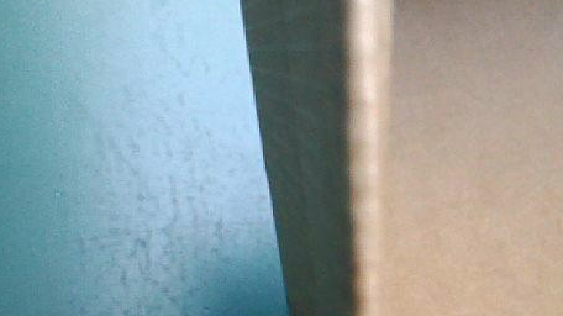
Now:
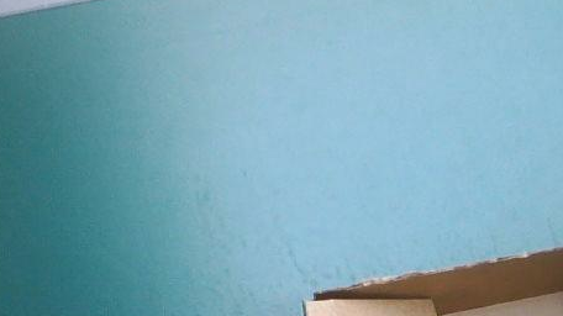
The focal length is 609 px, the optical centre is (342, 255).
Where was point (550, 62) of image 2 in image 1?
out of view
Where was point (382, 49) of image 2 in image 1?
out of view
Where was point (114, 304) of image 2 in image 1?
[42, 113]
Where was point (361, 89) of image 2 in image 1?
out of view
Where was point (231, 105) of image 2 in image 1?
out of view
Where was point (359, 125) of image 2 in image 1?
out of view
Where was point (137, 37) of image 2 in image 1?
out of view
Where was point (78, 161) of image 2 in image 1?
out of view
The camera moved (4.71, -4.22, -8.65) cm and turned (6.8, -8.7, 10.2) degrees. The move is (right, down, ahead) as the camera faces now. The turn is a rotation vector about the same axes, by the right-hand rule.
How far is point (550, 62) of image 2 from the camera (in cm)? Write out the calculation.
Match in image 1: out of view, so can't triangulate
Depth ≈ 50.8 cm
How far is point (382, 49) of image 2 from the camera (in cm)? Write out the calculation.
Match in image 1: out of view, so can't triangulate
Depth ≈ 49.7 cm
